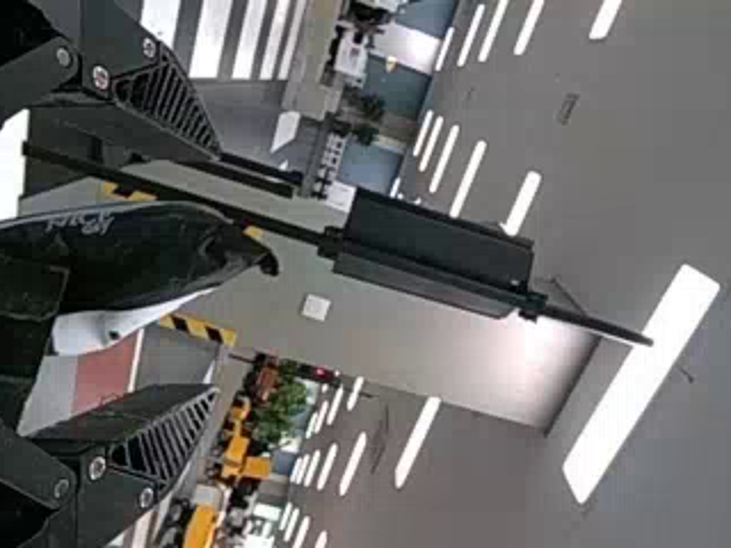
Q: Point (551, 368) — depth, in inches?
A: It's 103.1 inches away.
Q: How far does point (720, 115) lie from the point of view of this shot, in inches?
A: Somewhere near 87.1 inches.
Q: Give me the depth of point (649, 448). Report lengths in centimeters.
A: I'd estimate 200.9 centimeters.
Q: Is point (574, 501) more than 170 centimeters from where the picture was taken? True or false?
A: true
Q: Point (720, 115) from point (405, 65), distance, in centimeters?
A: My estimate is 797.0 centimeters.
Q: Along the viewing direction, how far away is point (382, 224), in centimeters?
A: I'd say 173.8 centimeters.
